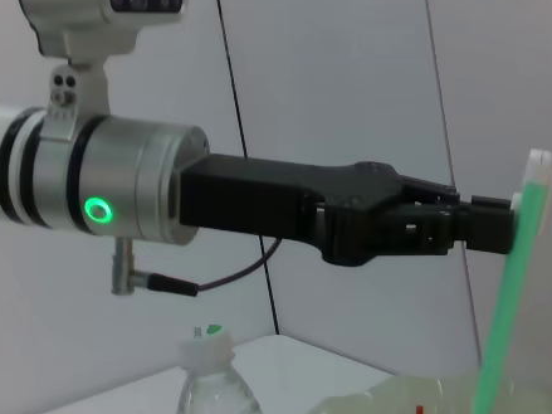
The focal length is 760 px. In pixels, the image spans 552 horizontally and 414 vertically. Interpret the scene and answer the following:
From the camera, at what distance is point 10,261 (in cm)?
88.8

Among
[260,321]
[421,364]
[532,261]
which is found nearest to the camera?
[532,261]

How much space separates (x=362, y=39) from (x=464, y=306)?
0.886ft

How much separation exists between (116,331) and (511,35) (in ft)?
1.979

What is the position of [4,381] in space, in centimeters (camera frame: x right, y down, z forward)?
(-30.8, 19.8, 89.5)

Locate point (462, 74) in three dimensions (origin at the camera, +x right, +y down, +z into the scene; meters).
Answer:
(0.154, -0.109, 0.621)

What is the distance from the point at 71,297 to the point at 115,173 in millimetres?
604

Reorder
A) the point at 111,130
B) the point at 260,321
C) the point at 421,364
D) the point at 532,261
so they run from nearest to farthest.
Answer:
1. the point at 111,130
2. the point at 532,261
3. the point at 421,364
4. the point at 260,321

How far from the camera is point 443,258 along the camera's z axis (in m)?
0.702

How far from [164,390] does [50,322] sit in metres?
0.155

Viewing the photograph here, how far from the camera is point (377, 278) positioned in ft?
2.641

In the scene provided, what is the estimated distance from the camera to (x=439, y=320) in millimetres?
730

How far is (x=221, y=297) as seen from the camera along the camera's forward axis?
1.009 meters

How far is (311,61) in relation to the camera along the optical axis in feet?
2.686

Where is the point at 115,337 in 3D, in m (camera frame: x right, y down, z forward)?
(-0.196, 0.159, 0.949)

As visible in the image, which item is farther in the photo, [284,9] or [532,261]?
[284,9]

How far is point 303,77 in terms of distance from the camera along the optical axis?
0.839 meters

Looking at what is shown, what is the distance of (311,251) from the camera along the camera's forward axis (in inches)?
36.12

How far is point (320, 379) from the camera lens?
33.32 inches

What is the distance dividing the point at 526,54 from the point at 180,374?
586mm

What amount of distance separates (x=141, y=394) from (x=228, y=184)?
61.2cm

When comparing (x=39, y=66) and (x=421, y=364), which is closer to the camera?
(x=421, y=364)
